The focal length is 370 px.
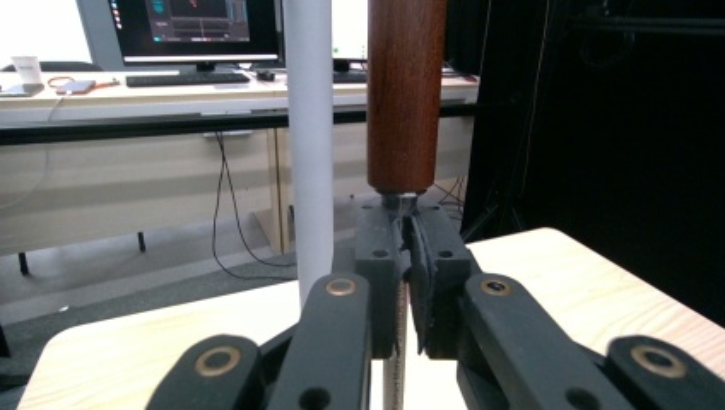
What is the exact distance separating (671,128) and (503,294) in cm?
138.5

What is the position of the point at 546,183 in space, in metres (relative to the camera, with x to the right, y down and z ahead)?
(0.742, -0.088, 1.495)

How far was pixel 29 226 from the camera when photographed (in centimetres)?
121.8

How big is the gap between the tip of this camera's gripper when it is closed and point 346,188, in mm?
1623

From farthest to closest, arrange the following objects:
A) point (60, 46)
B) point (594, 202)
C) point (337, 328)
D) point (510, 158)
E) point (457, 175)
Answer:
point (60, 46) → point (457, 175) → point (510, 158) → point (594, 202) → point (337, 328)

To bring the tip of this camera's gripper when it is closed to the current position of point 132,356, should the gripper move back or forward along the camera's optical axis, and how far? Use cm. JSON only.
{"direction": "forward", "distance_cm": 29.5}

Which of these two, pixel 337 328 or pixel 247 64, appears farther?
pixel 247 64

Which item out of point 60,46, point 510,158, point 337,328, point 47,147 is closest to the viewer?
point 337,328

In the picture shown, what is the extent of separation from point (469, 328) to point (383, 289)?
0.062ft

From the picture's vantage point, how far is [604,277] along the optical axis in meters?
0.58

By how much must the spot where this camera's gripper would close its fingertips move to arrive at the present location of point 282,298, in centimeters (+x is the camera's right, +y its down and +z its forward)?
(-11.8, 11.9, 39.0)

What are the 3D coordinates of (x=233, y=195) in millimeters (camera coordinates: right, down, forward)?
(-517, -39, 1483)

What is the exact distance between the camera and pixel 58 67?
5.071 feet

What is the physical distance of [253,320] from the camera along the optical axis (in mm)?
466

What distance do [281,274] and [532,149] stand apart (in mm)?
1167

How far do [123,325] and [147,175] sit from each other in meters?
1.02

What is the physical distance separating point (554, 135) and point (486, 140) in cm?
25.5

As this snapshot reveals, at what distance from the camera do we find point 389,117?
95mm

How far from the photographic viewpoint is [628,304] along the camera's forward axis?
1.728 feet

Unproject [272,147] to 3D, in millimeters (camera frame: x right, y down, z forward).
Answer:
(-356, -228, 1466)

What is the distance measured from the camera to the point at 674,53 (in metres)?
1.07

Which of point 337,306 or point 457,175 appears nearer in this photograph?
point 337,306

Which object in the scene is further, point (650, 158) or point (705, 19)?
point (650, 158)

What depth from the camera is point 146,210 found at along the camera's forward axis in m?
1.36

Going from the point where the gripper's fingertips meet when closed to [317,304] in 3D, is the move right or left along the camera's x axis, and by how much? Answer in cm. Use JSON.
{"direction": "left", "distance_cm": 1.8}

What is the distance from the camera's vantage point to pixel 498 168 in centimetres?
155.1
